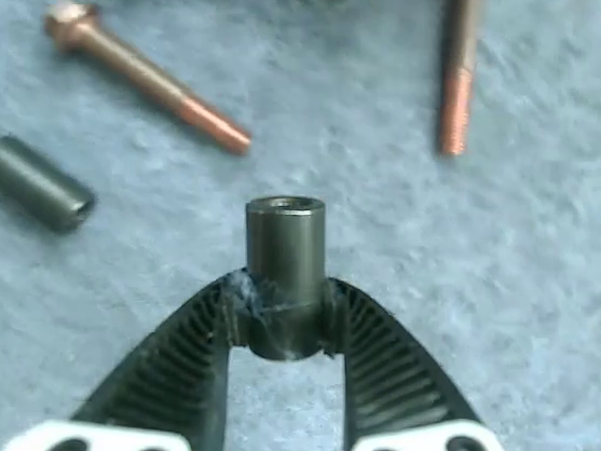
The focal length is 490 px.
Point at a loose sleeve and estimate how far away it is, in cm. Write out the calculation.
Position in the image: (36, 183)
Edge pixels: (20, 203), (50, 162)
Size in the image = sqrt((50 - 20)^2 + (203 - 162)^2) = 51 px
Real size ≈ 1.6 cm
Depth = focal length * real size / size in the image = 490 * 1.6 / 51 = 15.4 cm
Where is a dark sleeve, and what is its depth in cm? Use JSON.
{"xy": [286, 241], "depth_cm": 9.7}
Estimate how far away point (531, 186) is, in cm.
18.0
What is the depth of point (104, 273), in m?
0.175
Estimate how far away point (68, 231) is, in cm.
17.1
